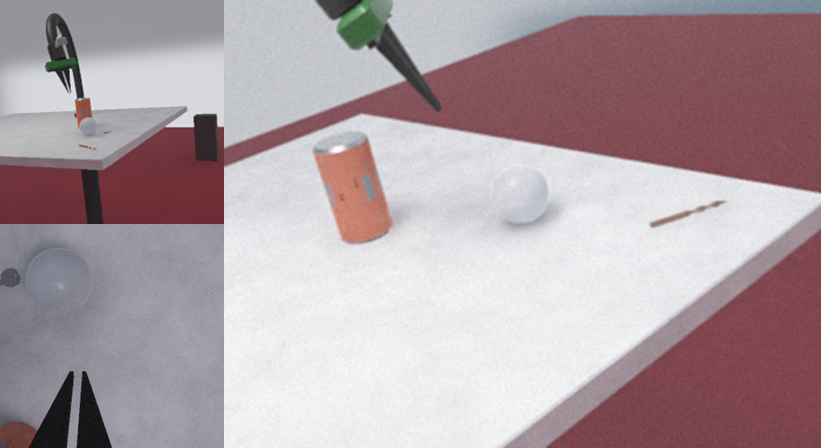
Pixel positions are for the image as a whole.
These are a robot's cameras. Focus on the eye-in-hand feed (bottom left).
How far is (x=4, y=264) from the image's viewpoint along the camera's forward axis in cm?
31.9

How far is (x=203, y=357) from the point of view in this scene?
0.33 metres

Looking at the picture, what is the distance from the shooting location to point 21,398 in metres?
0.34

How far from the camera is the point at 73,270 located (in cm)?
26.0

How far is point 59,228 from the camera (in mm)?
314

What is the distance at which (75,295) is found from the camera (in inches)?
10.49

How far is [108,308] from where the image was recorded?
32.4 centimetres

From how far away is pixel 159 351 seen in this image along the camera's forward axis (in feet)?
1.08
